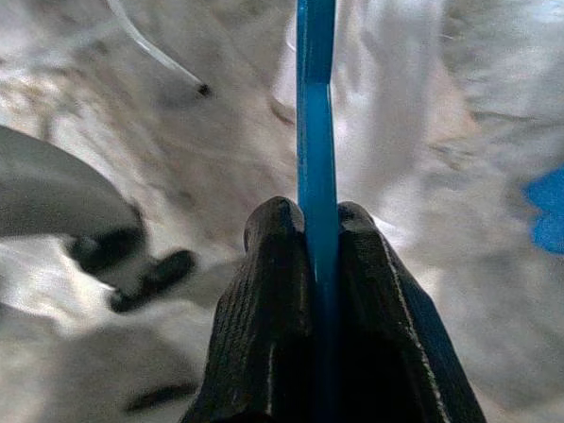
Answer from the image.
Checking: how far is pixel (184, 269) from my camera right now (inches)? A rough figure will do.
about 31 inches
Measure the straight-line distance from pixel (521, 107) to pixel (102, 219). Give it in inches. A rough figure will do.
about 41 inches
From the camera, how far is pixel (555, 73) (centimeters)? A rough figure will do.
about 103 centimeters
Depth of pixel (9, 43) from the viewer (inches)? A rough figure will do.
about 41 inches
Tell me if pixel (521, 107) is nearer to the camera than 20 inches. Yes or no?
no
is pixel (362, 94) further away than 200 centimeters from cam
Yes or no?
no
